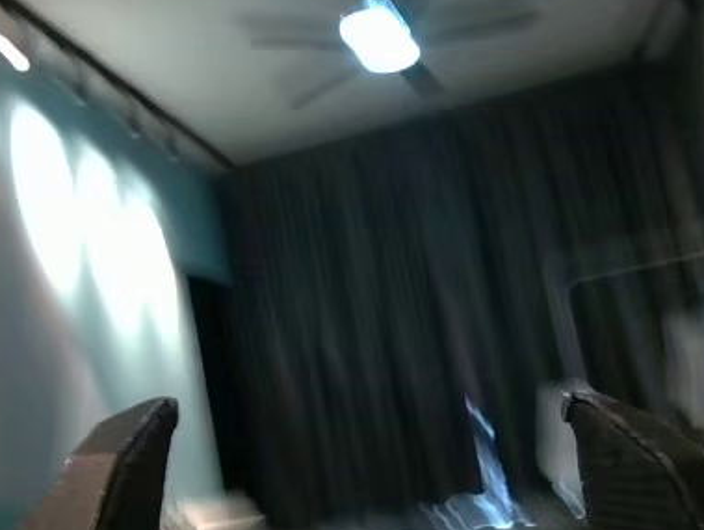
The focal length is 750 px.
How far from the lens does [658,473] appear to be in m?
0.088

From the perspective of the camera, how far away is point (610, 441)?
0.326ft

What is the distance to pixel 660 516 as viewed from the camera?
0.085m

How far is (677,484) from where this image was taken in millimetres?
84

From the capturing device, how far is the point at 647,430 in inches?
3.77
